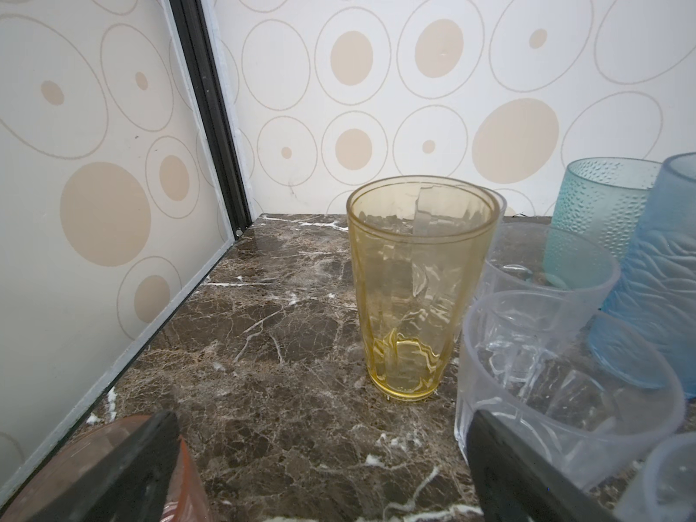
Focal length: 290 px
[request] i need the depth for the surface at (354,388)
[centimetres] Digits only.
[reply] 23.6
[request] I'd like to know which is nearer the camera: the surface at (55,232) or the surface at (171,237).
[reply] surface at (55,232)
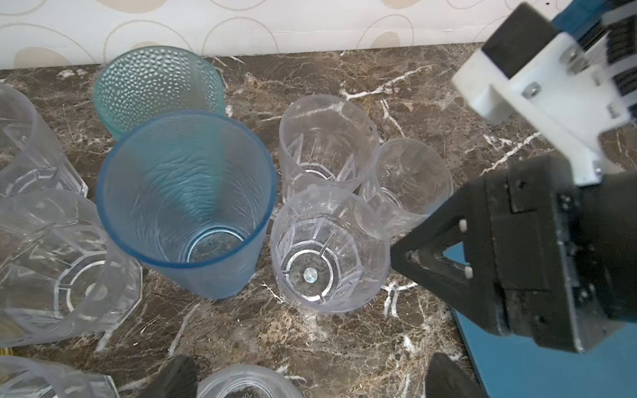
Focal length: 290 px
[request] i need the depth for the surface at (225,363)
[centimetres] Digits only.
[reply] 22.9
[request] I'd like to know which is nearer the camera: the surface at (151,293) or the surface at (114,21).
[reply] surface at (151,293)
